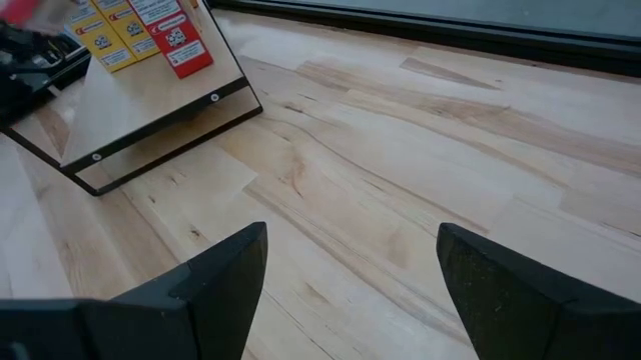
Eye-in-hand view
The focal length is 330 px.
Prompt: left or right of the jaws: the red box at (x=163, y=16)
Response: Left

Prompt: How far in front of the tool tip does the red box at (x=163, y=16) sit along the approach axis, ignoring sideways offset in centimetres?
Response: 26.6 cm

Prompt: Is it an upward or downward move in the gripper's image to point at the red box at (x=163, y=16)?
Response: Up

